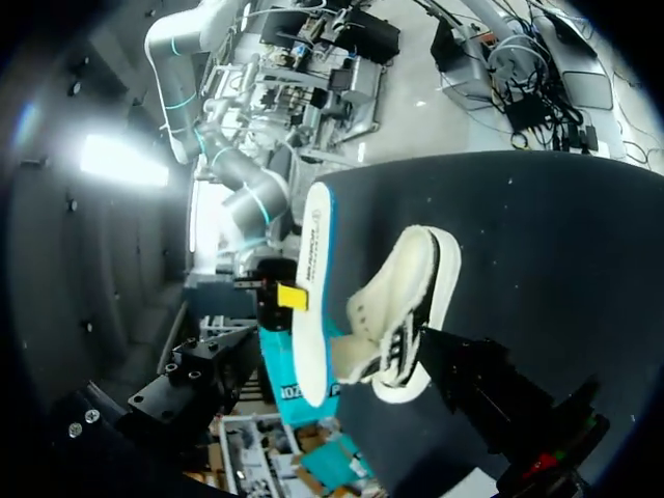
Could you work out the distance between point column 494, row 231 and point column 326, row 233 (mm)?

181 millimeters.

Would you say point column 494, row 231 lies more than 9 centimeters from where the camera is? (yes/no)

Yes.

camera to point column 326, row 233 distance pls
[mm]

182 millimeters.

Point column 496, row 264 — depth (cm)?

19.2 centimeters.

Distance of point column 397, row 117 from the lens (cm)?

139.4 centimeters.

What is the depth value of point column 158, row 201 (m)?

3.401 meters.

